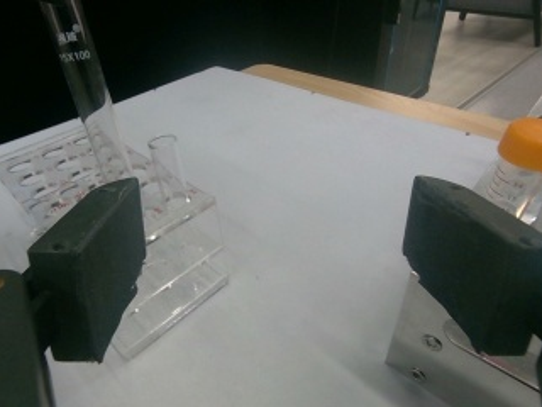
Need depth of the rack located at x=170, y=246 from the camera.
about 21.7 centimetres
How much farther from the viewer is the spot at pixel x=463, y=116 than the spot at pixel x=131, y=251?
about 38.5 centimetres
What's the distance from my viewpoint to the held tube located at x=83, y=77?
about 15.0 centimetres
